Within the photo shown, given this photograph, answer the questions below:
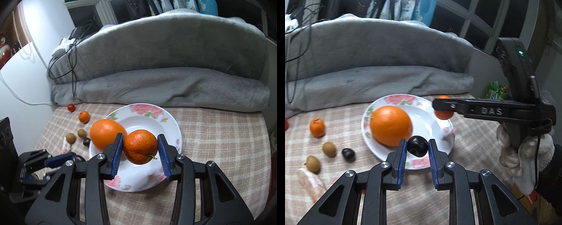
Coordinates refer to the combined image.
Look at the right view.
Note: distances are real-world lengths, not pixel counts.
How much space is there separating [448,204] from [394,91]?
28.1 cm

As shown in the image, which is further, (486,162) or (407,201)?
(486,162)

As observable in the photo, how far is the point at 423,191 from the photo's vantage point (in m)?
0.158

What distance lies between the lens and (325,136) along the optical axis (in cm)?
16.7

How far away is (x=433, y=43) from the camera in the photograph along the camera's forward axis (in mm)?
309

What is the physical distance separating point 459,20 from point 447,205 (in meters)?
1.578

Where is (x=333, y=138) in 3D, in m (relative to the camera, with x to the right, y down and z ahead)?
(-0.170, 0.051, 0.172)

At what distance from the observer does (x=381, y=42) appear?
23.7cm

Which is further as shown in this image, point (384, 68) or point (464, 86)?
point (464, 86)

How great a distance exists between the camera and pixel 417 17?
49.3 centimetres

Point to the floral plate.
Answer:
(438,128)

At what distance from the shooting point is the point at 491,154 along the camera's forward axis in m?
0.253

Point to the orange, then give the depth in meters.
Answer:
(443, 114), 0.181 meters

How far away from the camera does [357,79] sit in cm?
23.3

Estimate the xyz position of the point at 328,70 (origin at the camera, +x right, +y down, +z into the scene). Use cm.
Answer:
(-22.9, -10.3, 20.4)

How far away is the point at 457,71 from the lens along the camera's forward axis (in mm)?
444

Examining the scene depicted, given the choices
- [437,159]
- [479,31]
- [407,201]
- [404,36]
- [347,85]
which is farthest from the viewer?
[479,31]

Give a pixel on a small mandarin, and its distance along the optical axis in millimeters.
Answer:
(316, 128), 147 millimeters

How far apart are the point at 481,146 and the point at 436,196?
0.175 metres

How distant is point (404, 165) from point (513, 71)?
0.493ft

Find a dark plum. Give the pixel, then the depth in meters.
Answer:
(418, 145), 0.119 meters

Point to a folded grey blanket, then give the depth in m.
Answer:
(374, 58), 0.256 m
